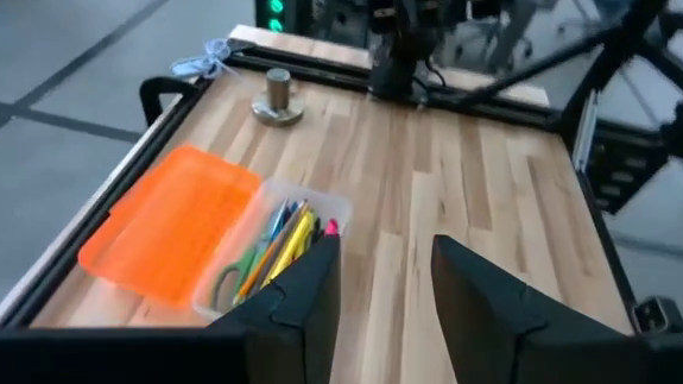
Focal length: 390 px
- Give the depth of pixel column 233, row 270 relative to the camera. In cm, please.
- About 48.2 cm.
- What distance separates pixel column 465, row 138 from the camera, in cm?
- About 74.5 cm.
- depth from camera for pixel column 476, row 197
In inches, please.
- About 25.1 in.
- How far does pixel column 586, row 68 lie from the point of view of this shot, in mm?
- About 725 mm.
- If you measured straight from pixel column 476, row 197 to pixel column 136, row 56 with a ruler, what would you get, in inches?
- About 92.9 in.
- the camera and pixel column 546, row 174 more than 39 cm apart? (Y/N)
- Y.
